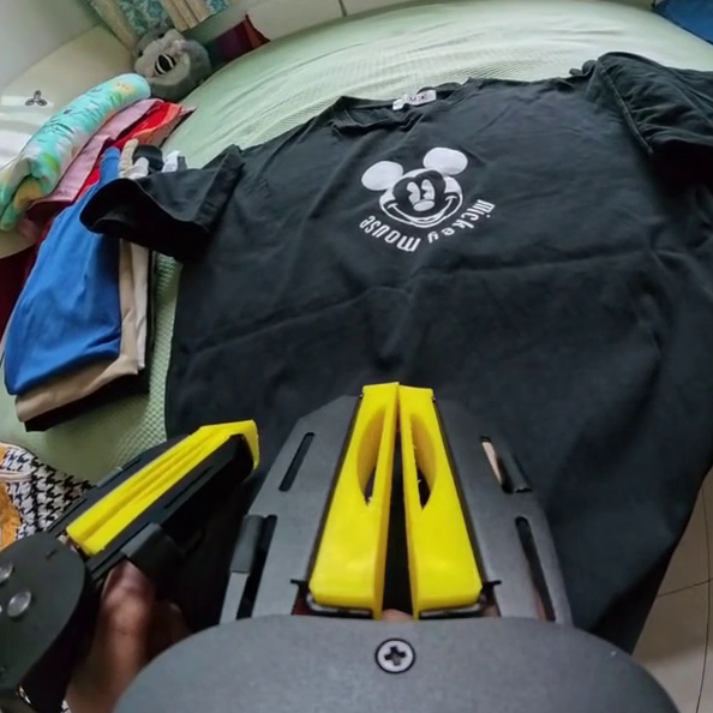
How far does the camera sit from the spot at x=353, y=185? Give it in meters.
The distance from the camera to the spot at x=353, y=185 is 0.358 m.
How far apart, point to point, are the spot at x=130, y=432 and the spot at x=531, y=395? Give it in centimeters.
Measured point to point, the spot at x=130, y=432 and the spot at x=531, y=395 are 43.3 cm apart.
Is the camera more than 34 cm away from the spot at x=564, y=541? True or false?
false
